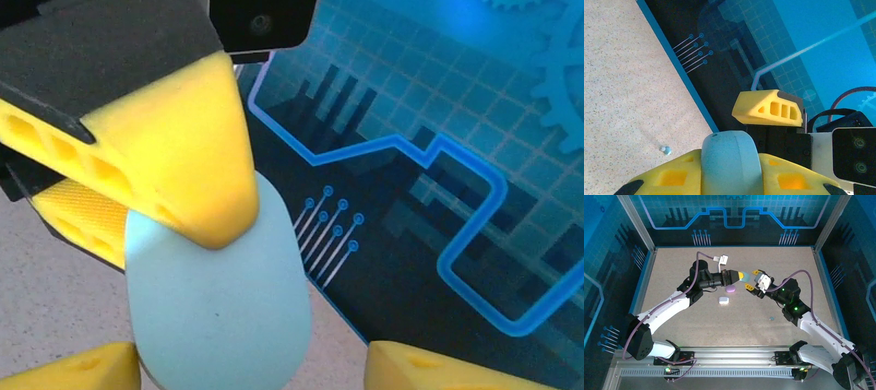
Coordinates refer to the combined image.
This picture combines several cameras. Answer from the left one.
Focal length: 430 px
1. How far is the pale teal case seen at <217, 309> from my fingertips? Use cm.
The gap is 1.6 cm.
